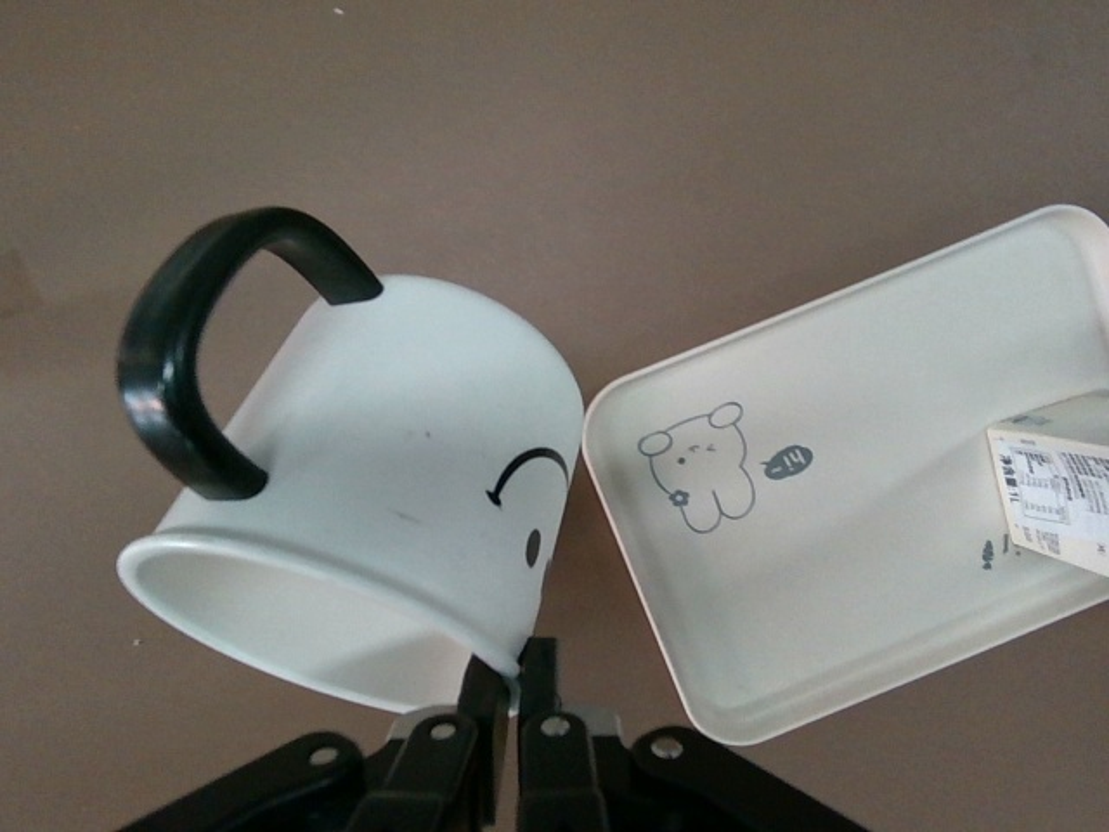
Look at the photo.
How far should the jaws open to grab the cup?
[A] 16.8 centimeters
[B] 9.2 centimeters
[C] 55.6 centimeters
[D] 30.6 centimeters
[B] 9.2 centimeters
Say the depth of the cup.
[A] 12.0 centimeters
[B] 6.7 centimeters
[A] 12.0 centimeters
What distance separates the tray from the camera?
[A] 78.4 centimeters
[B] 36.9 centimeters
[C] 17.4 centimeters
[B] 36.9 centimeters
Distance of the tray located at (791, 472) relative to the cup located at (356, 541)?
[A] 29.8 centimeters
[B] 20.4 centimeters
[A] 29.8 centimeters
